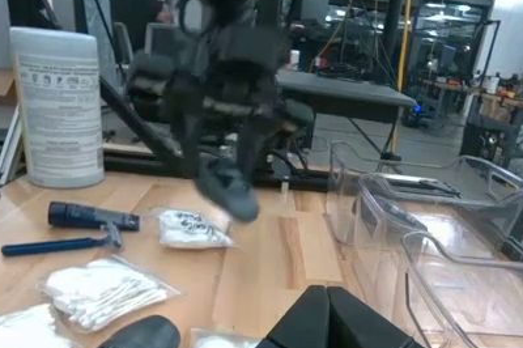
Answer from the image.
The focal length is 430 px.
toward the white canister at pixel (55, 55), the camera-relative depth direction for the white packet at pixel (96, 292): farther
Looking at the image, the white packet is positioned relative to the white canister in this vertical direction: down.
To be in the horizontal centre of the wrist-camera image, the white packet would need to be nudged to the right.
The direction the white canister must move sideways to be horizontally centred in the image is right.
